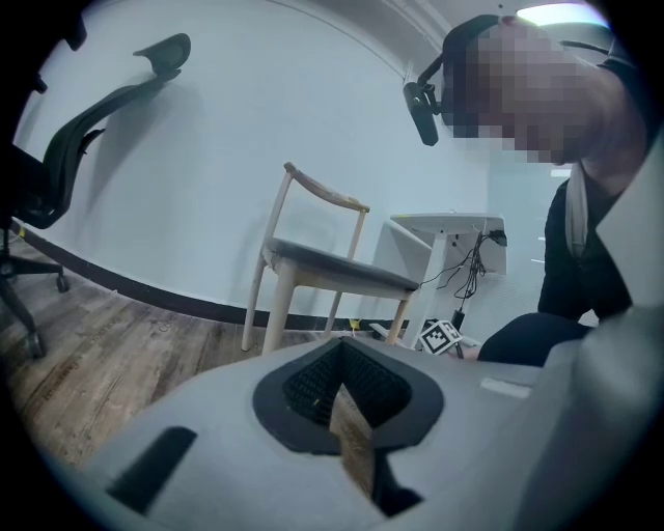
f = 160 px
1. Is the spot at pixel (454, 313) nearer the camera than the spot at pixel (284, 245), or is it the reverse? Answer in JSON.
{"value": "spot at pixel (284, 245)"}
2. Camera-to-spot at pixel (310, 129) range? (Unit: meters) No need to be exact. Answer in JSON.
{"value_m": 0.63}
3. I'm trying to figure out if the spot at pixel (465, 156) or the spot at pixel (208, 362) is closer to the camera. Which? Answer in JSON.
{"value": "spot at pixel (208, 362)"}
